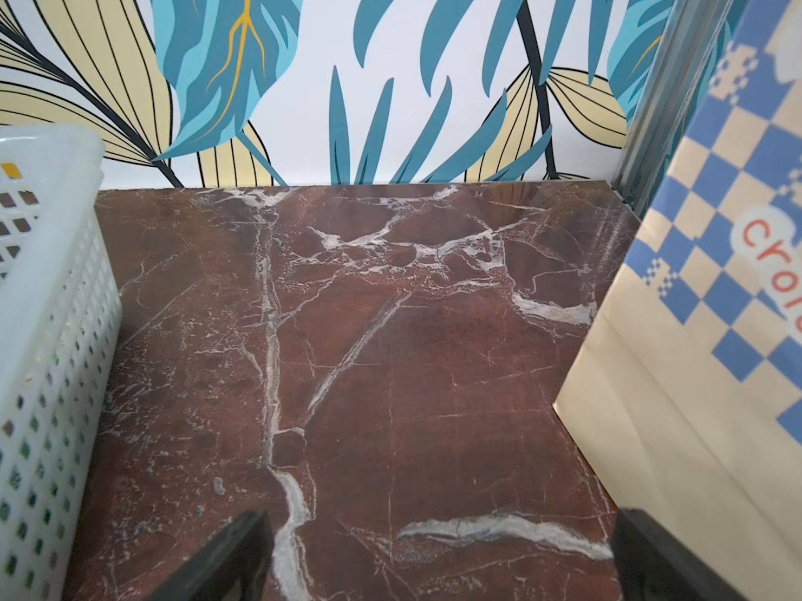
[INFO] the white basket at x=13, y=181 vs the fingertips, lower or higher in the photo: higher
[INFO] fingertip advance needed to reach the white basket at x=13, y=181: 15.4 centimetres
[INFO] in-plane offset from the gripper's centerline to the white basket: left by 24.5 centimetres, then up by 6.1 centimetres
